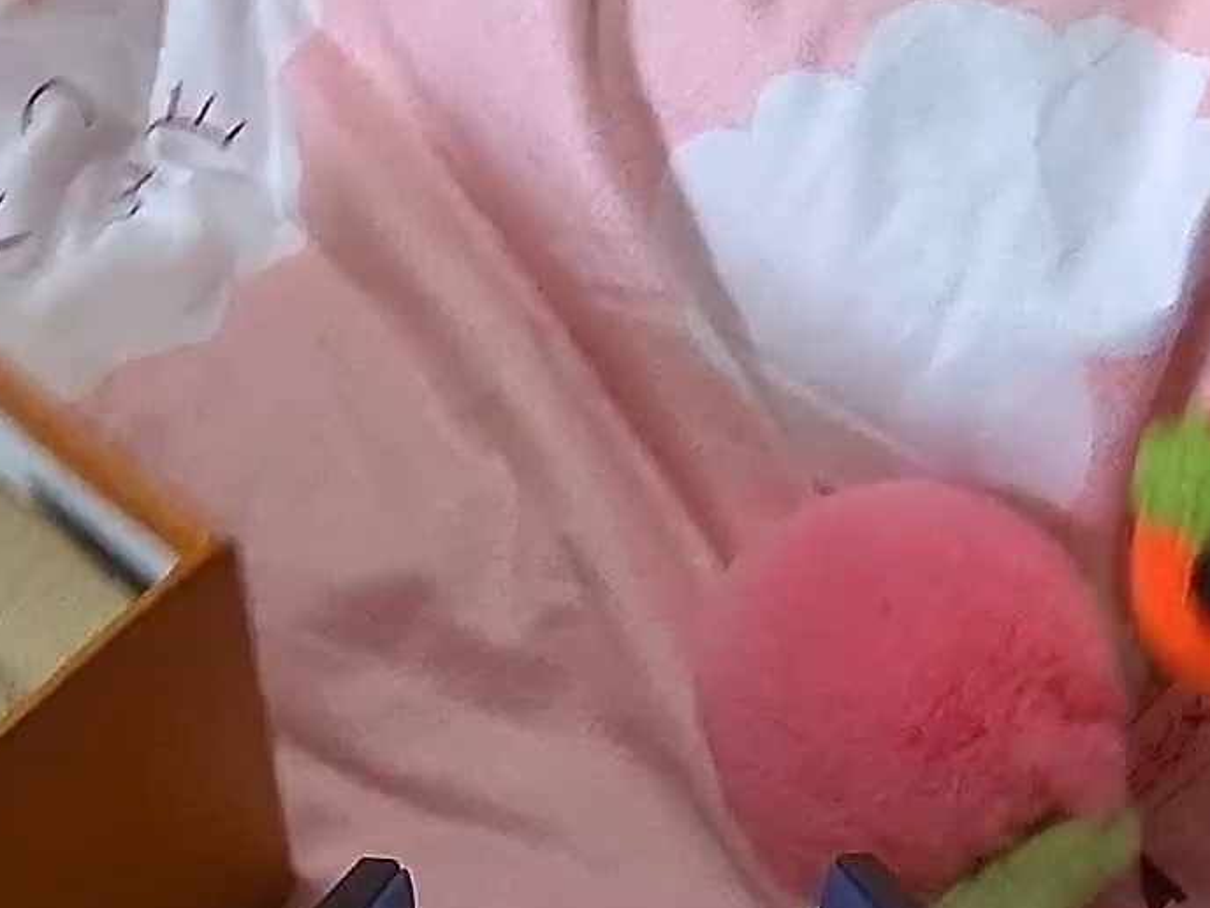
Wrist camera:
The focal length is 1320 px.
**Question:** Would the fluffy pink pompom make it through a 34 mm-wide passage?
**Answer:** no

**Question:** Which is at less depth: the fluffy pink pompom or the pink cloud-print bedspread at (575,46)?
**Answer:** the fluffy pink pompom

